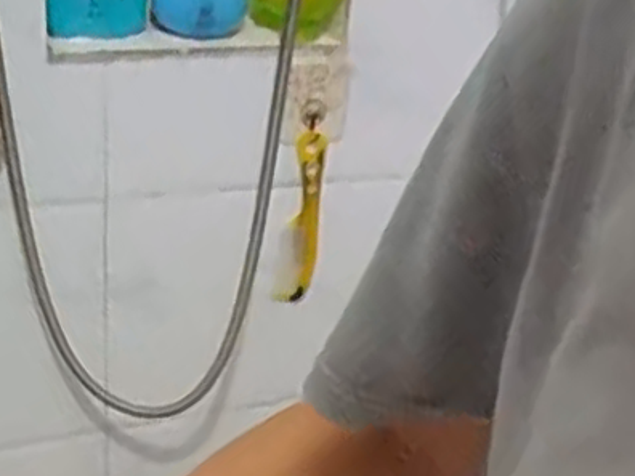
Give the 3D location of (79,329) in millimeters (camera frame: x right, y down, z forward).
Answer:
(-260, 100, 1024)

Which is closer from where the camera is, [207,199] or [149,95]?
[149,95]

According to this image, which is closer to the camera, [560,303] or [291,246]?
[560,303]

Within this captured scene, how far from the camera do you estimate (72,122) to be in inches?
35.78

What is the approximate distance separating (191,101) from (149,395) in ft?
1.17

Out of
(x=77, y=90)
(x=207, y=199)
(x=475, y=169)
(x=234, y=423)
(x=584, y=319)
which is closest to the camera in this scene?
(x=584, y=319)

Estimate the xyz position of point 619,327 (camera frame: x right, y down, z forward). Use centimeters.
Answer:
(7.3, 2.2, 23.4)

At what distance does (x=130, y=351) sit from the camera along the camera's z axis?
1076mm

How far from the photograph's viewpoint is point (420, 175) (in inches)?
13.23

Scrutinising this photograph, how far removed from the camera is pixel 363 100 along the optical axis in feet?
3.29

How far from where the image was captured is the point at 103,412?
3.550ft

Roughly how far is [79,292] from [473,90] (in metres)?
0.76

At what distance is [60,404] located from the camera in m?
1.06

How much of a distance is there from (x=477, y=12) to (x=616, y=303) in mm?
820

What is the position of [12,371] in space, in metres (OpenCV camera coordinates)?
(-0.333, 0.145, 1.019)

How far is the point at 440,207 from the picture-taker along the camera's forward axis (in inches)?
12.71

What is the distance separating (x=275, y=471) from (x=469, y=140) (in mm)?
186

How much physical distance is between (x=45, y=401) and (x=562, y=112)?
88.6cm

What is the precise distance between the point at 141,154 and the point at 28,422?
13.06 inches

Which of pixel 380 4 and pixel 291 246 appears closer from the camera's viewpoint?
pixel 380 4

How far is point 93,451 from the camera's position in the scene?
1.09m

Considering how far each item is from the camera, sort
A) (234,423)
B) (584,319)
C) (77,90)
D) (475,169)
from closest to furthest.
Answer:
(584,319), (475,169), (77,90), (234,423)

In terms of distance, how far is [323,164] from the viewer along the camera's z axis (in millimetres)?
1047
